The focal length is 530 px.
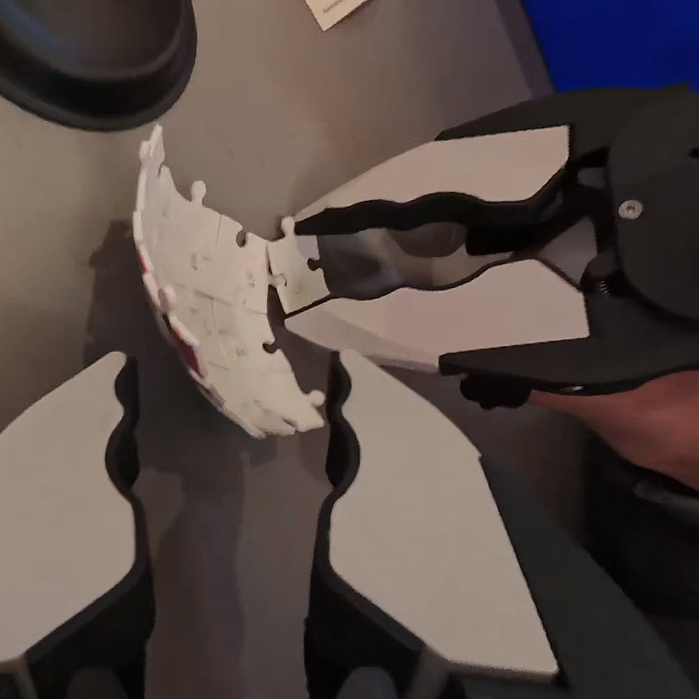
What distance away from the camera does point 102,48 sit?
0.15 metres

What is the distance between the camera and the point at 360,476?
0.09 m

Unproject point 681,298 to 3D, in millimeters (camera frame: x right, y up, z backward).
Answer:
(84, 12, -164)

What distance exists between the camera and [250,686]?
169 mm

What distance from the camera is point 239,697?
0.544 ft

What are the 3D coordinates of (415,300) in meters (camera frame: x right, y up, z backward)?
(0.018, 0.014, -0.178)

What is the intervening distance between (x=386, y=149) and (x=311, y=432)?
0.451 ft

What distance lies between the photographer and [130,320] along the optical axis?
160mm

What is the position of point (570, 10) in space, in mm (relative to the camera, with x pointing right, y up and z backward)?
(115, 187, -349)

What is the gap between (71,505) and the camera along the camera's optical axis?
0.237ft

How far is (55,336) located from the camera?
0.14 m

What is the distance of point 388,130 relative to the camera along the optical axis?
10.33 inches

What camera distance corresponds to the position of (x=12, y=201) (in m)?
0.14
